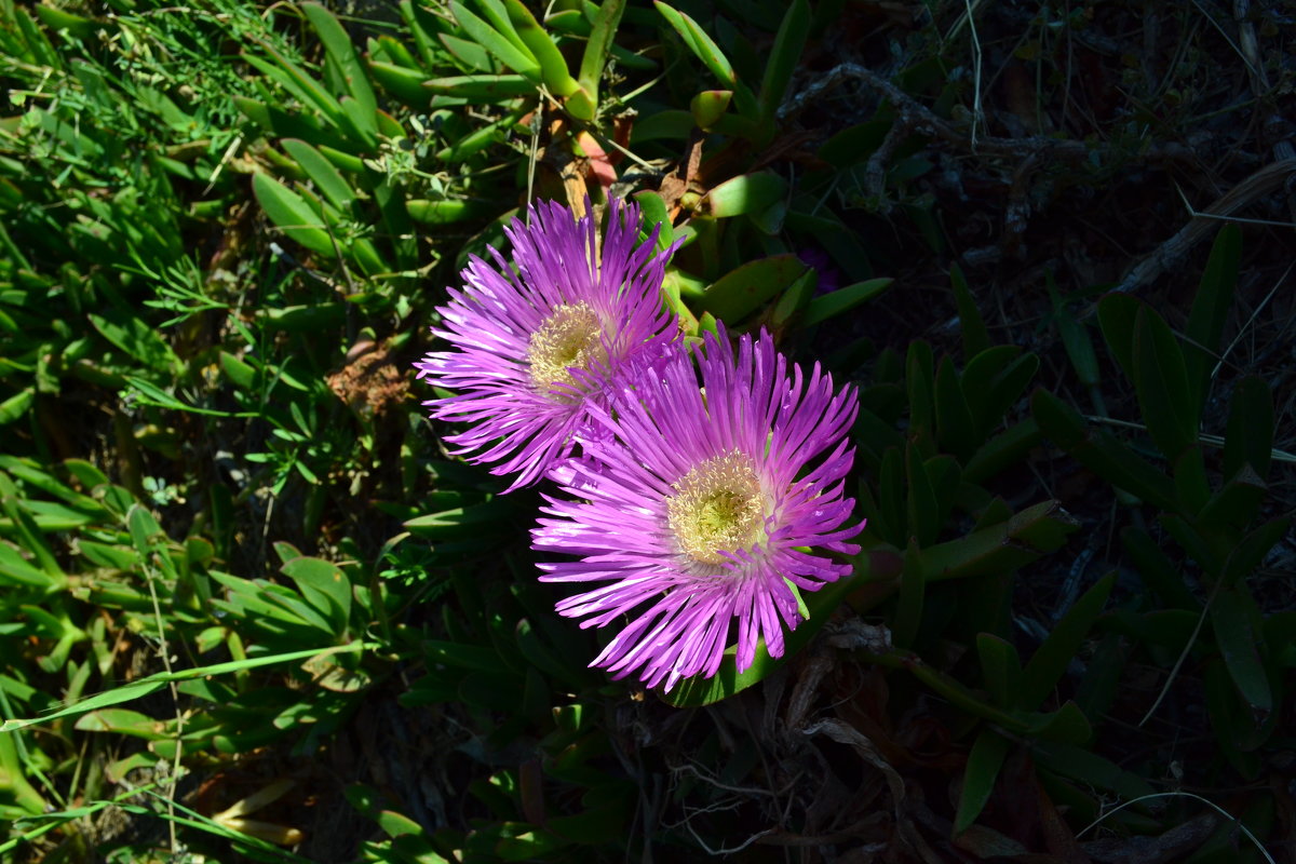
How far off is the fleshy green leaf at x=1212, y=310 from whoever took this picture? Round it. 42 centimeters
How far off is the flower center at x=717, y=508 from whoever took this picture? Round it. 41 centimeters
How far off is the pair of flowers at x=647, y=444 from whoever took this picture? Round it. 40 centimeters
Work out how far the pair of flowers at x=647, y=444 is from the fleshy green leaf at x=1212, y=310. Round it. 16 centimeters
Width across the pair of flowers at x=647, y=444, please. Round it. 8 centimeters
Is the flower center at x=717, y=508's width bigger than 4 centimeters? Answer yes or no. no
